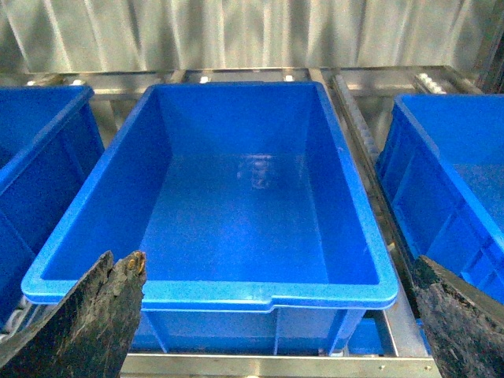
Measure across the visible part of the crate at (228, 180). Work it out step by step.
Real size ≈ 35.5 cm
Edge pixels: (63, 218), (373, 218)
Size in the image = 373 - 63 = 310 px
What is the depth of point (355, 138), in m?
0.716
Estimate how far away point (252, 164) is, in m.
0.736
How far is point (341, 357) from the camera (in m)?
0.368
